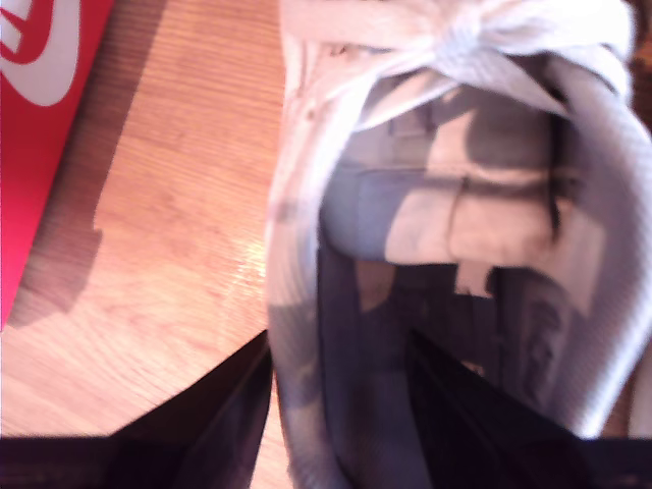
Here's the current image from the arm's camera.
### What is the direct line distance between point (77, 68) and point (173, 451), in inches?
Close to 6.7 inches.

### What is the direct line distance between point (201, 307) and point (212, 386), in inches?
Close to 4.4 inches.

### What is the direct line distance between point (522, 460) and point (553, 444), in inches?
Close to 0.3 inches.

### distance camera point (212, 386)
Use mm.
Roughly 96 millimetres from the viewpoint.

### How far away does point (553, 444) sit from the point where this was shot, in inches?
It's about 2.5 inches away.

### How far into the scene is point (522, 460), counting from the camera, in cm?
It's 6.8 centimetres away.

